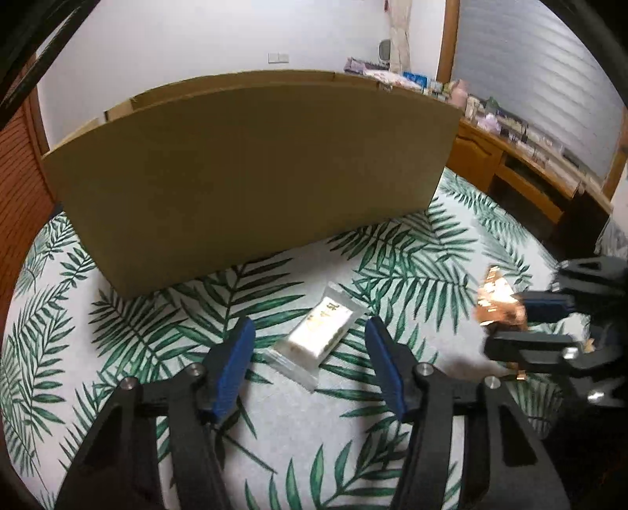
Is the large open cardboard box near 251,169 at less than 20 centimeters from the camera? yes
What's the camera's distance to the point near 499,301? I'd say 9.0 centimeters.
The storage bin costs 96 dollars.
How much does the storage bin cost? 96 dollars
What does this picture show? A robot's or hand-held gripper's dark jaws with blue pads reach toward a small wrapped packet on a leaf-patterned surface, with a cardboard box behind it and another gripper holding a shiny copper-coloured item at the right.
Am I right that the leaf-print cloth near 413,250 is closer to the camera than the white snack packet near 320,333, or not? no
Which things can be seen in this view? A cardboard box, a small pale packet, a leaf-print cloth, black grippers with blue pads, a shiny copper-coloured item, and a cluttered wooden desk.
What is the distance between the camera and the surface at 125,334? I'd estimate 12.6 centimeters.
